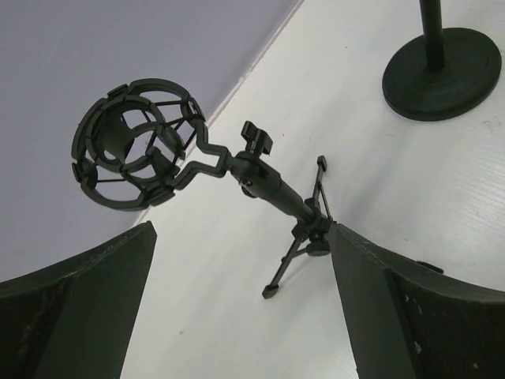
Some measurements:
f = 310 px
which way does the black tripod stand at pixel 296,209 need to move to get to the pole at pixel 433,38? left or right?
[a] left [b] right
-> [b] right
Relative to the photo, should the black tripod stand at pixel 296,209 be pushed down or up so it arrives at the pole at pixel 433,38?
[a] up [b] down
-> [a] up
